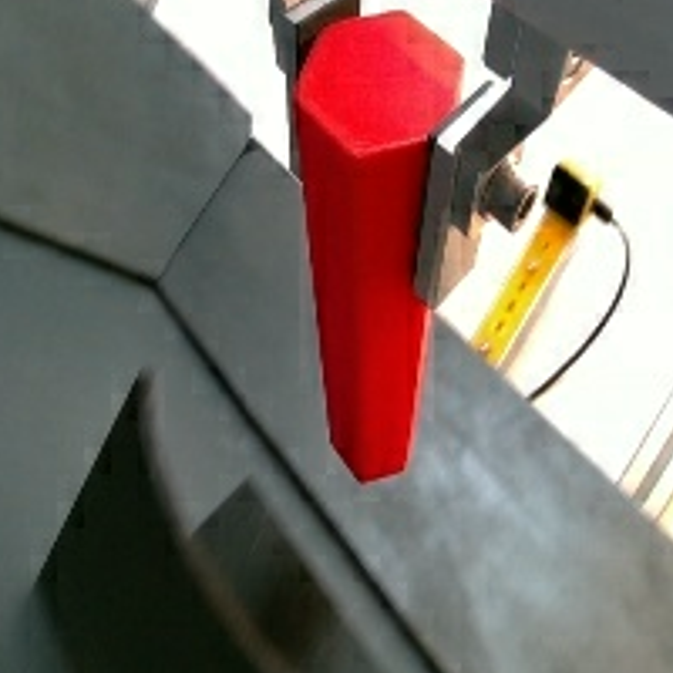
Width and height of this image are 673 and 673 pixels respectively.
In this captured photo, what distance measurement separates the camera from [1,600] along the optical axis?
187mm

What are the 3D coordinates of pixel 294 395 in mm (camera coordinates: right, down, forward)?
(-36, 37, 452)

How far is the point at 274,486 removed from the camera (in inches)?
15.54

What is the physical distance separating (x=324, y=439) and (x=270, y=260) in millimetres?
169

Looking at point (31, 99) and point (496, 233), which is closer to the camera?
point (31, 99)

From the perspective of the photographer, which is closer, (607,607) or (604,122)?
(607,607)

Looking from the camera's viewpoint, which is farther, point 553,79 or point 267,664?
point 267,664

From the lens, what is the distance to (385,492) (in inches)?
16.15

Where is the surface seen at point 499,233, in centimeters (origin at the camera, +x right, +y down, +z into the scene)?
(18.7, -8.8, 59.8)

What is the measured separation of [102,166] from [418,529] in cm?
35.3

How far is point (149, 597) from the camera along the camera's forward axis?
0.18m

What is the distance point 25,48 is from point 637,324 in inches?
23.02

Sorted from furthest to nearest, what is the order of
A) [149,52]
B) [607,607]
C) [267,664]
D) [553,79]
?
[149,52] > [607,607] > [267,664] > [553,79]

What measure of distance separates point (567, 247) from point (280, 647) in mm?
424

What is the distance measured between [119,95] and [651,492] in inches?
21.78

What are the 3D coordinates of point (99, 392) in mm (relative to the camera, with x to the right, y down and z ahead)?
(-145, 25, 325)

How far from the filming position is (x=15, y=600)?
190mm

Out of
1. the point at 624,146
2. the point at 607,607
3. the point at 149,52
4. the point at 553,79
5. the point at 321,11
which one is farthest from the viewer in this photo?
the point at 624,146

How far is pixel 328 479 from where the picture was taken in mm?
412

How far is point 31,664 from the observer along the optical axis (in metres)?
0.18

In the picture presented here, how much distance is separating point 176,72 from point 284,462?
1.096 ft

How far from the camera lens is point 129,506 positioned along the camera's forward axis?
0.605ft

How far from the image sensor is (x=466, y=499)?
41.3cm
